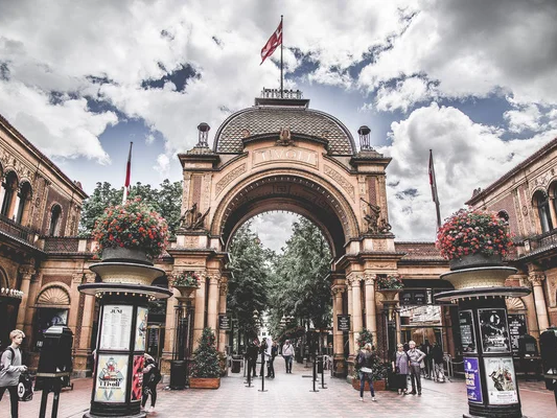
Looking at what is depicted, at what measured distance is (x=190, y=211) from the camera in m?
18.0

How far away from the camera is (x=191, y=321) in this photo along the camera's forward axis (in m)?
16.6

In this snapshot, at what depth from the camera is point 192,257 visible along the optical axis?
17.2 m

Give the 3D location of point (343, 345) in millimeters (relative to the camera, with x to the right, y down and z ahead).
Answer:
(3223, 6800, 20092)

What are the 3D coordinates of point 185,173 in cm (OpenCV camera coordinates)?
(-444, -167, 1898)

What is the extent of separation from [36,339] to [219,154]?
12.3m

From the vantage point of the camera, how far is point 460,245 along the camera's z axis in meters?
7.88

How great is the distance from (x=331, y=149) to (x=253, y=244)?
13288 millimetres

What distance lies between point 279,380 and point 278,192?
9.27m

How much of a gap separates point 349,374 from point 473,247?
11.3 m

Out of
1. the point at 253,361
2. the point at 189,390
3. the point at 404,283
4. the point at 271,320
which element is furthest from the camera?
the point at 271,320

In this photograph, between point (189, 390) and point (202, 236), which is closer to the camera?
point (189, 390)

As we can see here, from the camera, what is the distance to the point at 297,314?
93.3 feet

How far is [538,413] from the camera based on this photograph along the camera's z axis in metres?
9.92

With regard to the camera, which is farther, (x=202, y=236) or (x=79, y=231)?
(x=79, y=231)

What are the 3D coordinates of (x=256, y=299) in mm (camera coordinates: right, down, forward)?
(-1620, 6635, 29387)

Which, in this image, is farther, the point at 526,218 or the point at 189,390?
the point at 526,218

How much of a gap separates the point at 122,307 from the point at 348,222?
42.9 ft

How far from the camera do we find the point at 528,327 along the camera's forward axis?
1870cm

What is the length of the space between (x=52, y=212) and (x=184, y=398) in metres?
15.5

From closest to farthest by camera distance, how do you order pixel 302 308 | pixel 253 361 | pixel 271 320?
1. pixel 253 361
2. pixel 302 308
3. pixel 271 320

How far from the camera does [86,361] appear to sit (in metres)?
18.0

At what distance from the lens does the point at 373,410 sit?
10.4 meters
